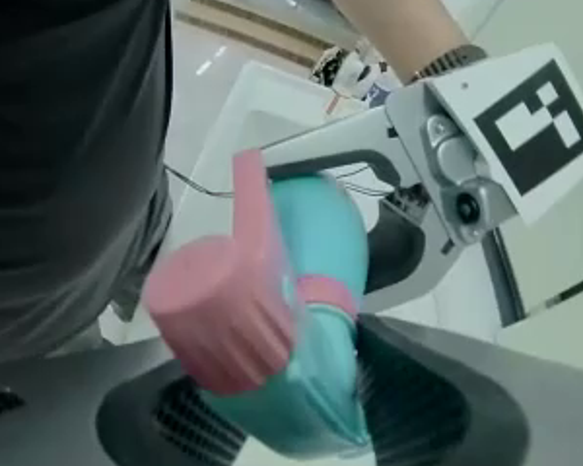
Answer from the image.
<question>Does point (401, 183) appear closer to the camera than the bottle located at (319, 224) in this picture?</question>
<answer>Nope</answer>
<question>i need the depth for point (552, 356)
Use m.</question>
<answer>About 0.856 meters</answer>
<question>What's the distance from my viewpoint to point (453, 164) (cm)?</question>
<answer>About 13.5 centimeters</answer>
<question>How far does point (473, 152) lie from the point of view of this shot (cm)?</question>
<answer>About 13.0 centimeters</answer>
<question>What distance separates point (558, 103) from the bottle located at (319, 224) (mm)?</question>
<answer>About 127 millimeters</answer>
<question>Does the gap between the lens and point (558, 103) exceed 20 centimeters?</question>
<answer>Nope</answer>
